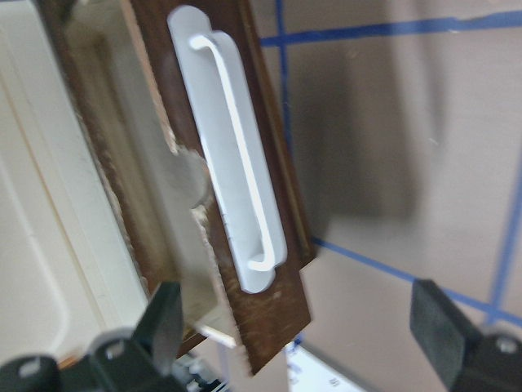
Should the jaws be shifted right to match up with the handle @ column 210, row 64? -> Nope.
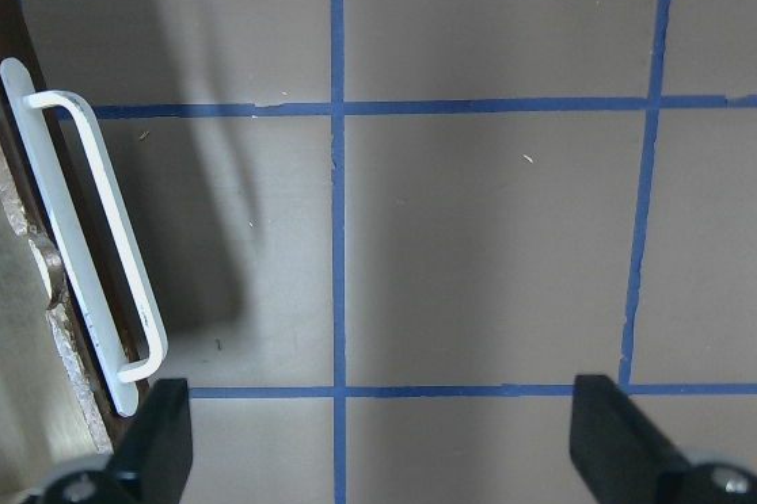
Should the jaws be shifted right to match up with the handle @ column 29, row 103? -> Nope.
